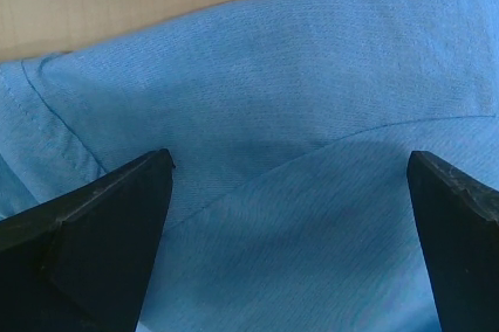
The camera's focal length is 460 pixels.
### Estimate how much forward motion is left before the fingertips come level with the blue cloth @ <315, 81>. In cm, please.
1.6 centimetres

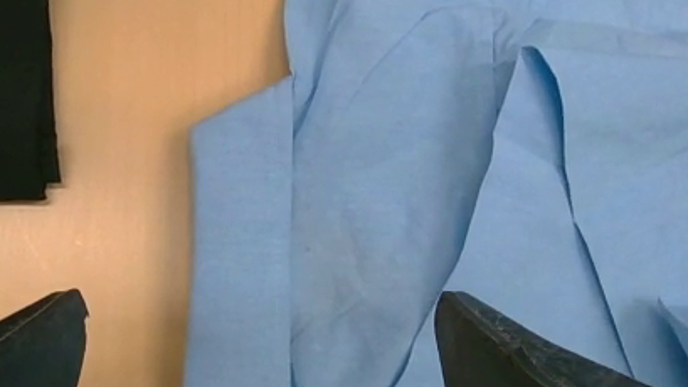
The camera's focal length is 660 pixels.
### Estimate how much forward motion is left before the fingertips come level with the light blue shirt @ <416, 157>. In cm, please.
12.4 centimetres

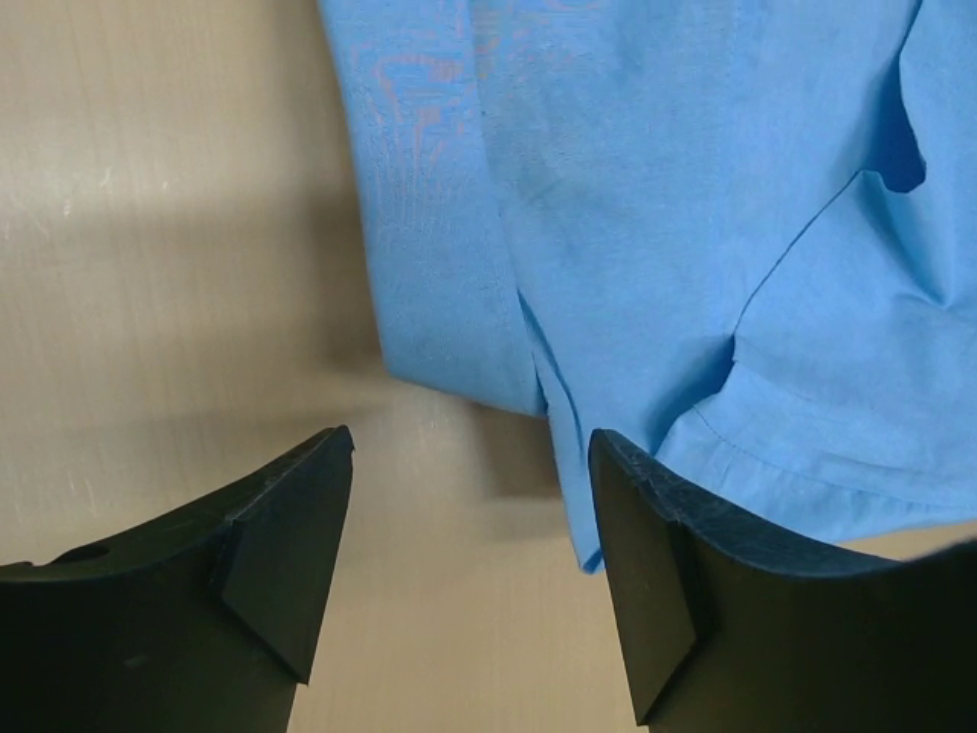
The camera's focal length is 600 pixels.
### Estimate how much forward motion is left before the fingertips come level with the shirt @ <641, 229>. In cm, please.
7.9 centimetres

